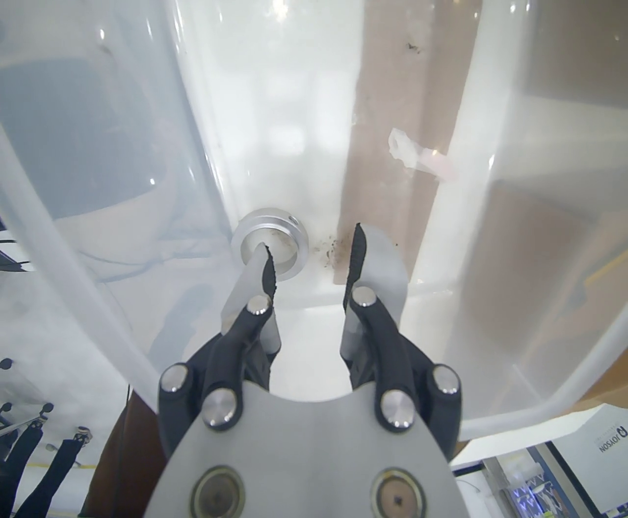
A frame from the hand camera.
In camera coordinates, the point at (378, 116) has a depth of 12 cm.
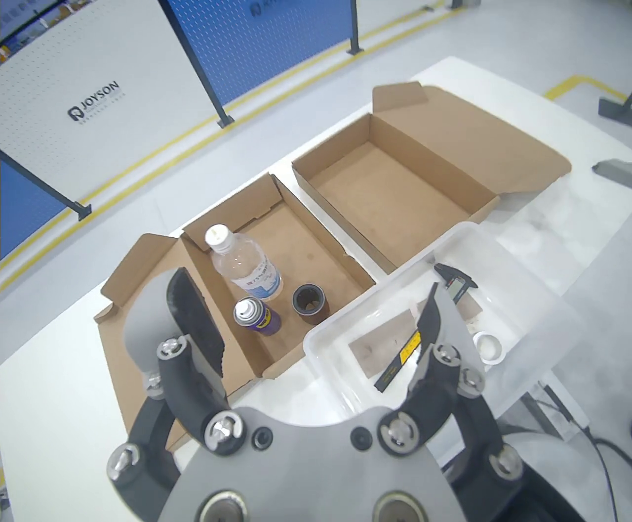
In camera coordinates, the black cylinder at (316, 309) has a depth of 34 cm.
